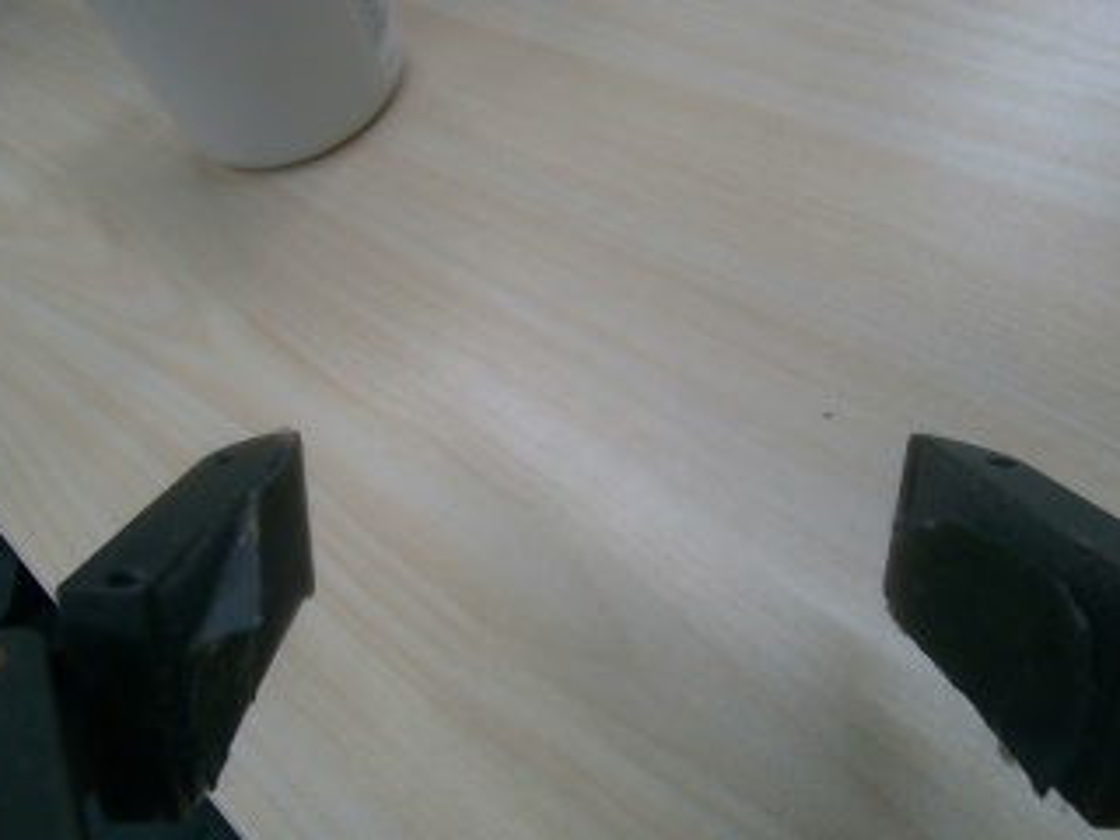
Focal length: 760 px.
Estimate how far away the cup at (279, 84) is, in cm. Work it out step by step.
Actual span ≈ 6.5 cm
Edges: (148, 84), (397, 84)
Span in pixels = 397 - 148 = 249 px
Depth = focal length · actual span / span in pixels = 760 · 6.5 / 249 = 19.8 cm
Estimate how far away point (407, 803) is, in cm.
13.0
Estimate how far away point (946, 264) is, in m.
0.157
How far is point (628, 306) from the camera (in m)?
0.170
